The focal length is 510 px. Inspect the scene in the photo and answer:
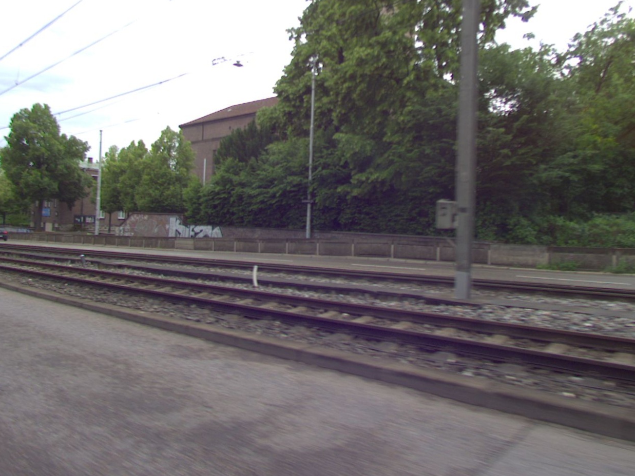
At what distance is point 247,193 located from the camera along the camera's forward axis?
3075cm

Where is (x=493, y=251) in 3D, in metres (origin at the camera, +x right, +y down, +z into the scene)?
(6.83, 0.47, 20.18)

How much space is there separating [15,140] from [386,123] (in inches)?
2052

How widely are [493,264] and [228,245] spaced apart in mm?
15671

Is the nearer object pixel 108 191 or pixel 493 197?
pixel 493 197

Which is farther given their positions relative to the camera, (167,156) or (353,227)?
(167,156)

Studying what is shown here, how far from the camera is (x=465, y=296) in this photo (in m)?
10.0

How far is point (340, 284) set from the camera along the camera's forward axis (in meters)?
12.3

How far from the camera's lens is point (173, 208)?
51.7 m

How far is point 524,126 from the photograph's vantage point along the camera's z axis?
24921 millimetres

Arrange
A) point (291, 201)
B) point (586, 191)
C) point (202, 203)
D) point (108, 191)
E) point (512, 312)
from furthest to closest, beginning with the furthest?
point (108, 191) > point (202, 203) > point (291, 201) > point (586, 191) > point (512, 312)

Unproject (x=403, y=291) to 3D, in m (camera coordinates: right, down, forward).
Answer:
(1.79, 1.08, 10.80)

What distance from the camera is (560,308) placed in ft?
27.1

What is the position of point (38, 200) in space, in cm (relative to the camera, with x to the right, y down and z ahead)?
(-3322, -427, 5990)

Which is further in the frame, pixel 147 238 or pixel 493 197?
pixel 147 238

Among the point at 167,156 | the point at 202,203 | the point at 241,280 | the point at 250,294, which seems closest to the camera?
the point at 250,294

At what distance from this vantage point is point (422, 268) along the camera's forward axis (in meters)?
21.0

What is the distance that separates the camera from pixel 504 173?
2037 centimetres

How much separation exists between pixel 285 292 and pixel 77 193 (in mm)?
60468

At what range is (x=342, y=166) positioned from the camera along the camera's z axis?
2471 centimetres

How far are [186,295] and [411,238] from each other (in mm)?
15309

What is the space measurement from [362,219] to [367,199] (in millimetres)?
1260

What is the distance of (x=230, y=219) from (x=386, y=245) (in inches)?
533
